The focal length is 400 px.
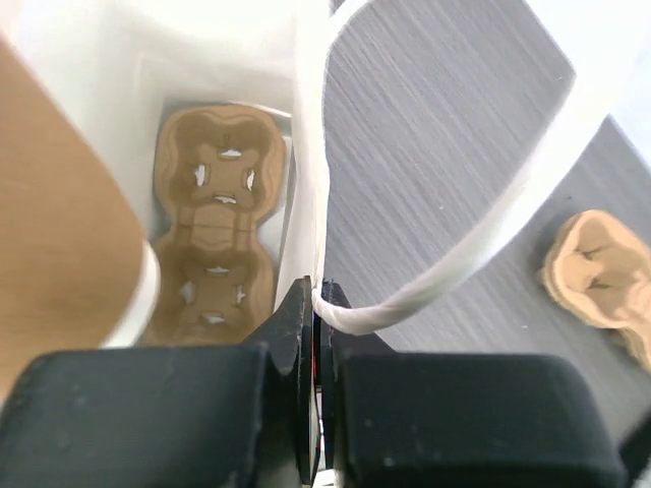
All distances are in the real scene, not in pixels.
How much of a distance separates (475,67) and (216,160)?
0.329m

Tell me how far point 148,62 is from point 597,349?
1.696ft

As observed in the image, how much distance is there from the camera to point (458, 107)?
452mm

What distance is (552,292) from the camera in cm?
38.7

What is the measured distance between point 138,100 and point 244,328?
191 millimetres

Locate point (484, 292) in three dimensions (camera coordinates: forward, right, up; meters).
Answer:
(0.421, 0.167, -0.052)

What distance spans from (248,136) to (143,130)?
8.1 centimetres

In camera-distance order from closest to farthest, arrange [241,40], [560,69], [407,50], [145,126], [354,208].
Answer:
[241,40]
[145,126]
[354,208]
[407,50]
[560,69]

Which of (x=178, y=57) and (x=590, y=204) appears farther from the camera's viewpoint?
(x=590, y=204)

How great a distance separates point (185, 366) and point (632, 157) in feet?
2.000

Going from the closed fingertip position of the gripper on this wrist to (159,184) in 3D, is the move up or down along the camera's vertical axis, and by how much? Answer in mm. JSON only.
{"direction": "up", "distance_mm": 64}

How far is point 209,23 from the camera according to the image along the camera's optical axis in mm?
261

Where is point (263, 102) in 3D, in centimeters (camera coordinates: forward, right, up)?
(32.8, -5.2, 11.7)

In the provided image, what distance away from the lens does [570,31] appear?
47.4 cm

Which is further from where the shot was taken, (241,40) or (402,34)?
(402,34)

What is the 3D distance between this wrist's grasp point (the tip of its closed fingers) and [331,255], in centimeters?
24.7

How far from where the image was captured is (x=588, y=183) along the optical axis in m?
0.469

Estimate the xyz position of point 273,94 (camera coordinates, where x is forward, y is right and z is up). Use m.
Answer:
(0.317, -0.043, 0.120)

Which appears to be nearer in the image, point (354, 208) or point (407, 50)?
point (354, 208)

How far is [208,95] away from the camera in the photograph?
0.328m

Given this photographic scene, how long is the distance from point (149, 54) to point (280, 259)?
0.589 feet

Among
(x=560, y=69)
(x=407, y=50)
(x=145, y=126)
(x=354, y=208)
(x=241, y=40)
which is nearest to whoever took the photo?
(x=241, y=40)

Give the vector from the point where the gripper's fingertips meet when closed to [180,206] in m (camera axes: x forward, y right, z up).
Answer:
(0.165, -0.113, 0.047)

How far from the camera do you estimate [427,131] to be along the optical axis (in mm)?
440

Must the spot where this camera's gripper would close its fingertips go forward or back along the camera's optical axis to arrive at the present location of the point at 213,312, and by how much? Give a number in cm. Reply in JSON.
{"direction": "forward", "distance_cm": 16.4}

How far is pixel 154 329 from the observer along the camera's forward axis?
0.290m

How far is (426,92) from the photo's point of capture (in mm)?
448
